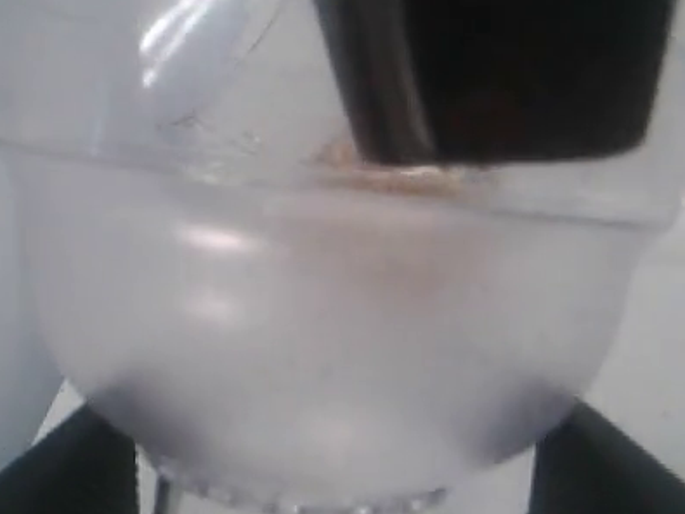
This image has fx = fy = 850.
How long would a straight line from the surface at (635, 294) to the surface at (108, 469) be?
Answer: 0.266 m
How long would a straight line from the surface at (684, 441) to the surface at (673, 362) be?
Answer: 0.030 m
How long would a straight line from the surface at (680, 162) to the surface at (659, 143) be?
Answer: 0.014 m
